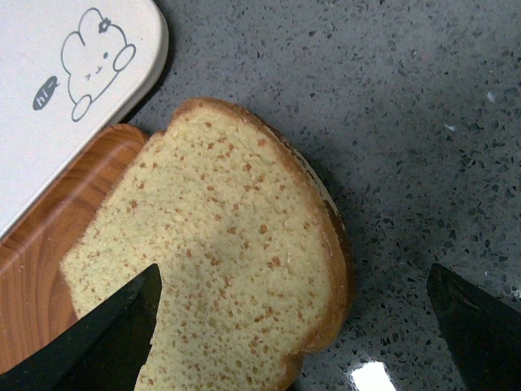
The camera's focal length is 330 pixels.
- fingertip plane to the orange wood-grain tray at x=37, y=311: 6.9 cm
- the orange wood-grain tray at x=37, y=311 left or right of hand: Left
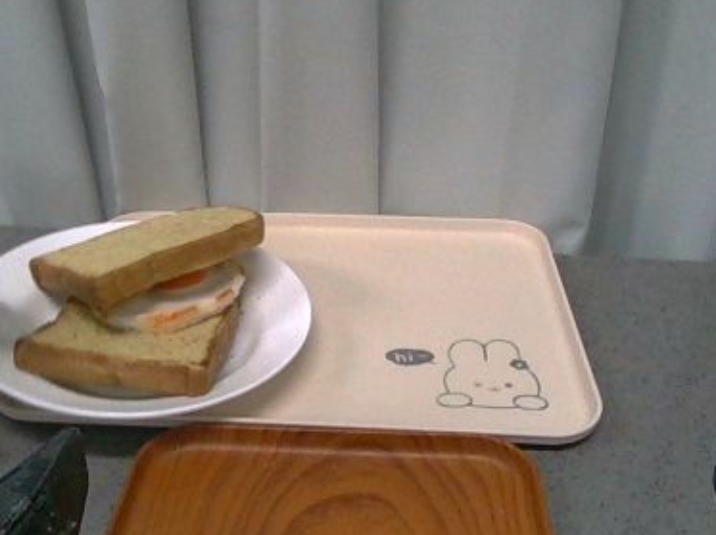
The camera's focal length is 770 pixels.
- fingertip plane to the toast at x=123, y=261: 35.5 cm
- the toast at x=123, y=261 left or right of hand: Left
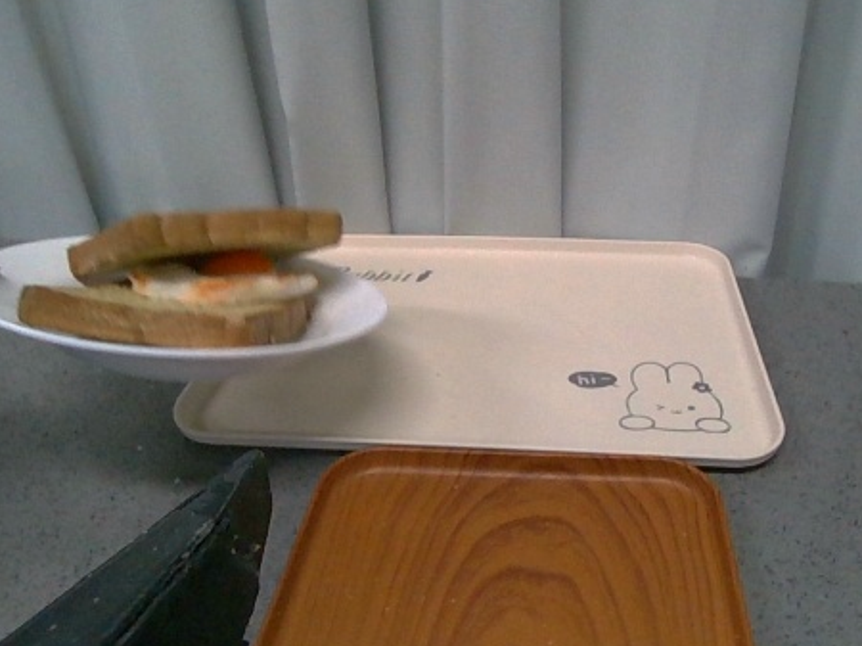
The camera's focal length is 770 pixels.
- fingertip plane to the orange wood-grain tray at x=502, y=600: 16.8 cm
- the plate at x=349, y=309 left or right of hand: Left
